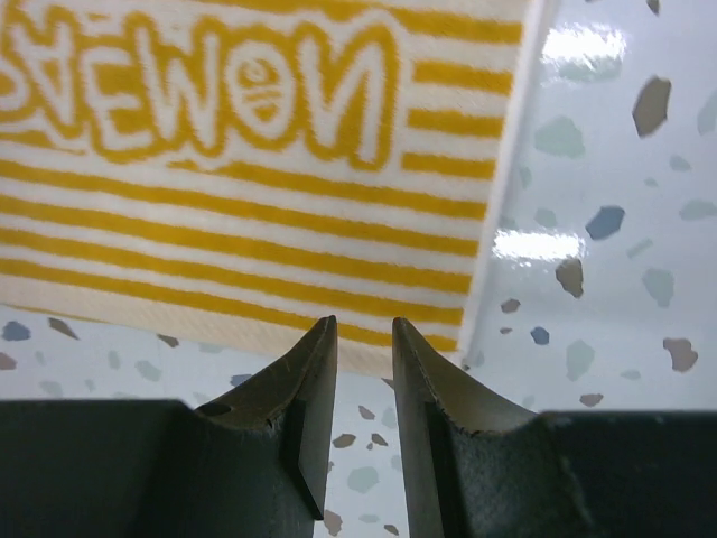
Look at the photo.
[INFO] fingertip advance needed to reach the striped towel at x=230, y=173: 6.9 centimeters.
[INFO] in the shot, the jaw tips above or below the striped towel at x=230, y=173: Below.
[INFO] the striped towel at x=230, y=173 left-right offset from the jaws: 5.6 centimeters to the left.
